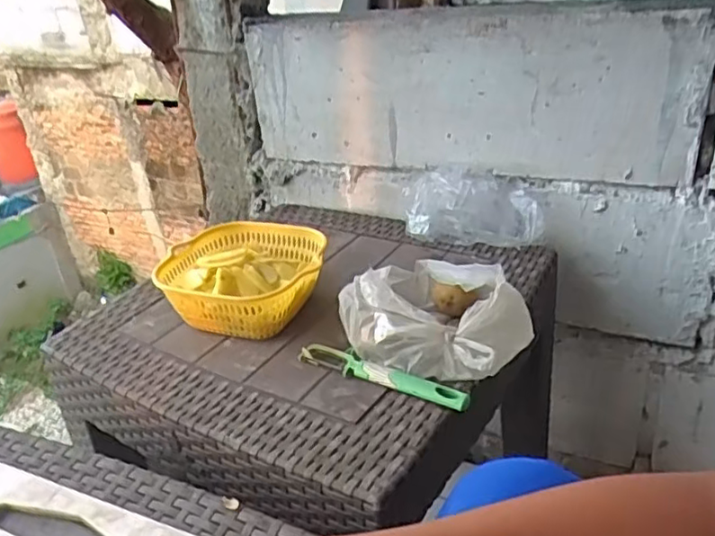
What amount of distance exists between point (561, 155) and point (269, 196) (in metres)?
0.469

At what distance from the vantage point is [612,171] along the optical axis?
2.620ft

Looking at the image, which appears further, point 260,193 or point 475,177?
point 260,193

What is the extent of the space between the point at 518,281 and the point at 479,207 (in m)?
0.116

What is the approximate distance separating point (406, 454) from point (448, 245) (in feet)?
1.193

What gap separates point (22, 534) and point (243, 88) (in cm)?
71.4

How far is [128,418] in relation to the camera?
62.8 cm

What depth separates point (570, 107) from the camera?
0.789 metres

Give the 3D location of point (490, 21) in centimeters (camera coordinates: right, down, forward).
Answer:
(16.9, -31.4, 80.5)

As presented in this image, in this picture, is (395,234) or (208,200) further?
(208,200)

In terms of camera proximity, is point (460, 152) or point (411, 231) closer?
point (411, 231)

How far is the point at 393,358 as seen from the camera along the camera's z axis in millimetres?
606

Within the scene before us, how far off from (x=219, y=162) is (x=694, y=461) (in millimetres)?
866

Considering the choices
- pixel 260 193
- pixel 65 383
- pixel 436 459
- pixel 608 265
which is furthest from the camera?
pixel 260 193

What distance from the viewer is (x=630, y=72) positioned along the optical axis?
2.412 ft

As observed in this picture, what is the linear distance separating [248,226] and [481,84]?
356mm

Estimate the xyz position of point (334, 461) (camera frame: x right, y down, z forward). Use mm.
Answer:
(-19, 158, 516)

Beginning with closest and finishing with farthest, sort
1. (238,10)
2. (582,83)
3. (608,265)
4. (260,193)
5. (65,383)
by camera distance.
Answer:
(65,383)
(582,83)
(608,265)
(238,10)
(260,193)

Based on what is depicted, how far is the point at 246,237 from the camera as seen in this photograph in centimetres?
78.4

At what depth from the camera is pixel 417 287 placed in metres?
0.714

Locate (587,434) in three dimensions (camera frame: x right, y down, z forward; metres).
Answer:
(0.357, 0.259, 0.992)

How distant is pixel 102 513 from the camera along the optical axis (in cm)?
47.3

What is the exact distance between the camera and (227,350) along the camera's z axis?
0.661 m
